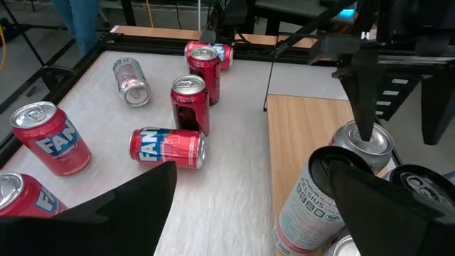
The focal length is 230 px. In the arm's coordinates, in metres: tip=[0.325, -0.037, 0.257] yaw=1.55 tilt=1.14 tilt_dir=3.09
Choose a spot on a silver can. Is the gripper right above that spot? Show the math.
Silver can: pixel (133, 84)
Where the gripper would land: below the picture
Gap right in the picture ≈ -0.198 m
Gap up in the picture ≈ 0.341 m
Picture right, in the arm's axes = (cos(yaw), sin(yaw)) = (cos(1.55), sin(1.55)) = (0.021, 1.000)
Picture up, in the arm's axes = (-sin(yaw), cos(yaw)) = (-1.000, 0.021)
Move = gap right × picture right + gap up × picture up = -0.198 × (0.021, 1.000) + 0.341 × (-1.000, 0.021) = (-0.345, -0.191) m
Target = tip + move = (0.325, -0.037) + (-0.345, -0.191) = (-0.020, -0.228) m
Distance to move = √((-0.345)² + (-0.191)²) = 0.394 m
Lined up (within 0.02 m)? 0.394 ≥ 0.02, so no
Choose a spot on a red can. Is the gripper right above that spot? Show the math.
Red can: pixel (27, 200)
Where the gripper would land: below the picture
Gap right in the picture ≈ -0.221 m
Gap up in the picture ≈ 0.058 m
Picture right, in the arm's axes = (cos(yaw), sin(yaw)) = (cos(1.55), sin(1.55)) = (0.021, 1.000)
Picture up, in the arm's axes = (-sin(yaw), cos(yaw)) = (-1.000, 0.021)
Move = gap right × picture right + gap up × picture up = -0.221 × (0.021, 1.000) + 0.058 × (-1.000, 0.021) = (-0.063, -0.220) m
Target = tip + move = (0.325, -0.037) + (-0.063, -0.220) = (0.262, -0.257) m
Distance to move = √((-0.063)² + (-0.220)²) = 0.229 m
Lined up (within 0.02 m)? 0.229 ≥ 0.02, so no
